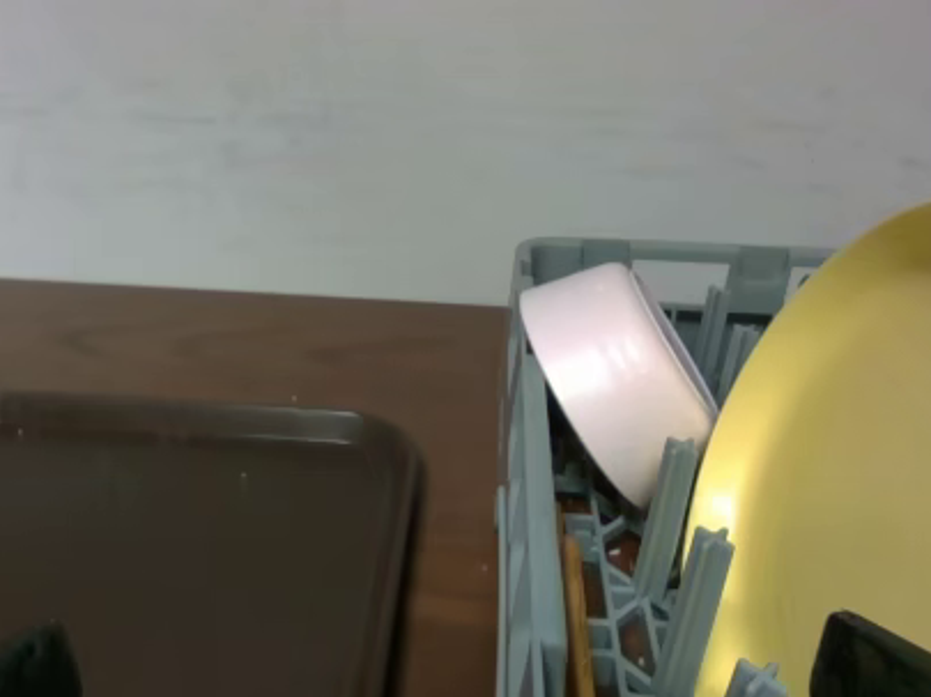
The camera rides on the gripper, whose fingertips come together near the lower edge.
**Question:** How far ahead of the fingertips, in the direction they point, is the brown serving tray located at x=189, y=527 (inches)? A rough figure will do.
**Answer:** 9 inches

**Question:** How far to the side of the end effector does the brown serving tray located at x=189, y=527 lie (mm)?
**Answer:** 120 millimeters to the left

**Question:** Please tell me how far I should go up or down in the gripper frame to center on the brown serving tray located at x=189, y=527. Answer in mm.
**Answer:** 133 millimeters down

